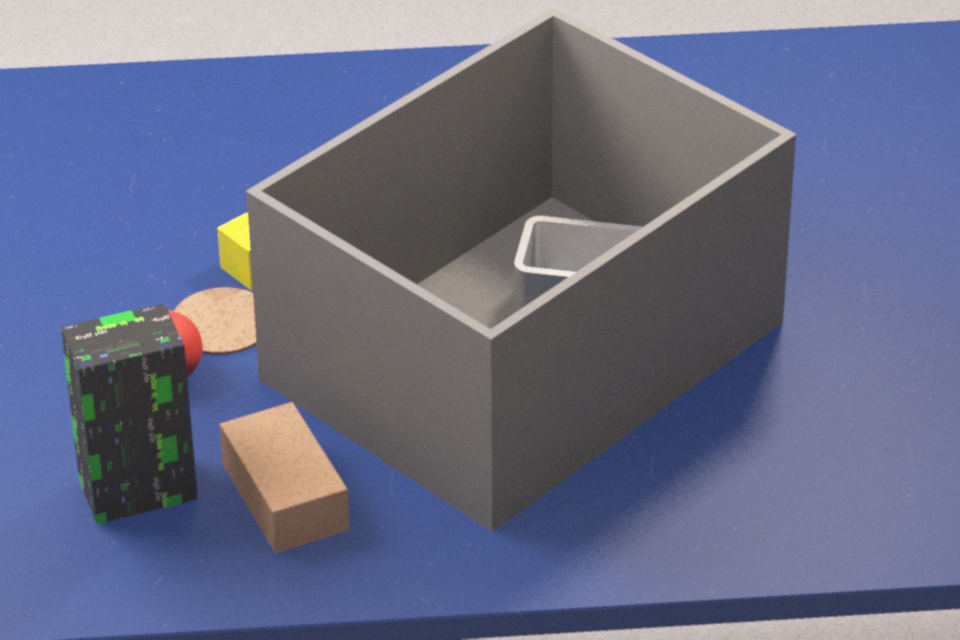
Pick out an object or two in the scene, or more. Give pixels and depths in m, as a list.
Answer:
- box [130, 412]: 2.699 m

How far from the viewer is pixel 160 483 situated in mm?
2761

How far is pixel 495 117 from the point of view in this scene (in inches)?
117.79

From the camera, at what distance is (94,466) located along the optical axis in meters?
2.722

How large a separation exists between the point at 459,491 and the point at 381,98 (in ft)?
2.093

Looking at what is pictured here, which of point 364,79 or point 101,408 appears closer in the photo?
point 101,408

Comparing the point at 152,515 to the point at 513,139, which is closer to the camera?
the point at 152,515

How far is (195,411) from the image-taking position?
288.1 centimetres

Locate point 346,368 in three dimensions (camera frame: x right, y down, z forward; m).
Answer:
(-0.119, 0.043, 2.796)

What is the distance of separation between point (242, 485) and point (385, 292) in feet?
0.752

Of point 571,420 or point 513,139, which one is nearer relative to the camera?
point 571,420

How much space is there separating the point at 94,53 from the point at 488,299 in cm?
204.3

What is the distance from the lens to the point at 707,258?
281.8cm

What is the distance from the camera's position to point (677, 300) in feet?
9.224

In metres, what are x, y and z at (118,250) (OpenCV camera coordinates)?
(-0.354, -0.068, 3.068)

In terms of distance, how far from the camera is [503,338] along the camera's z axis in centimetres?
262.7

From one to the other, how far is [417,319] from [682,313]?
0.280 m

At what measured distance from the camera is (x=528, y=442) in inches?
107.53
